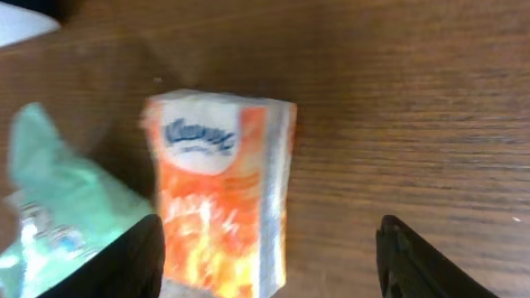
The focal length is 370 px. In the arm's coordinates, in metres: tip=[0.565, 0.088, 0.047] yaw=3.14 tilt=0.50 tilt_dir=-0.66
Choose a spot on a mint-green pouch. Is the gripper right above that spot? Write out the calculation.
Mint-green pouch: at (76, 205)
Spot straight below the gripper: (320, 175)
Error right in the picture: about -0.089 m
Error up in the picture: about -0.013 m
Picture right, in the arm's axes = (cos(yaw), sin(yaw)) = (cos(3.14), sin(3.14)) = (-1.000, 0.002)
Picture up, in the arm's axes = (-sin(yaw), cos(yaw)) = (-0.002, -1.000)
Move = error right * picture right + error up * picture up = -0.089 * (-1.000, 0.002) + (-0.013) * (-0.002, -1.000) = (0.089, 0.013) m
New position = tip + move = (0.565, 0.088) + (0.089, 0.013) = (0.654, 0.101) m
Length of the move = sqrt(0.089^2 + 0.013^2) = 0.090 m
Lined up (within 0.02 m)? 0.090 >= 0.02, so no
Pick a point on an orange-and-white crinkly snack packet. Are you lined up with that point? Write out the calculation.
Orange-and-white crinkly snack packet: at (219, 134)
Spot straight below the gripper: (320, 175)
Error right in the picture: about -0.025 m
Error up in the picture: about 0.021 m
Picture right, in the arm's axes = (cos(yaw), sin(yaw)) = (cos(3.14), sin(3.14)) = (-1.000, 0.002)
Picture up, in the arm's axes = (-sin(yaw), cos(yaw)) = (-0.002, -1.000)
Move = error right * picture right + error up * picture up = -0.025 * (-1.000, 0.002) + 0.021 * (-0.002, -1.000) = (0.025, -0.021) m
New position = tip + move = (0.565, 0.088) + (0.025, -0.021) = (0.590, 0.067) m
Length of the move = sqrt(0.025^2 + (-0.021)^2) = 0.033 m
Lined up (within 0.02 m)? 0.033 >= 0.02, so no
